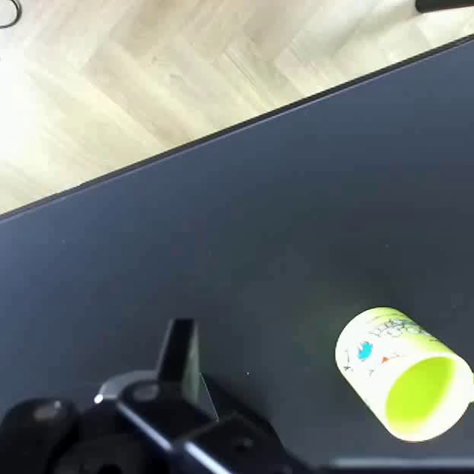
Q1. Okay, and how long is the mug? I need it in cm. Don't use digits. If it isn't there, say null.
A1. thirteen centimetres

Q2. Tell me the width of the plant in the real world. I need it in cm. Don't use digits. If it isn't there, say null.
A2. null

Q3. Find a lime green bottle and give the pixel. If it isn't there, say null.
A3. null

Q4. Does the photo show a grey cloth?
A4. no

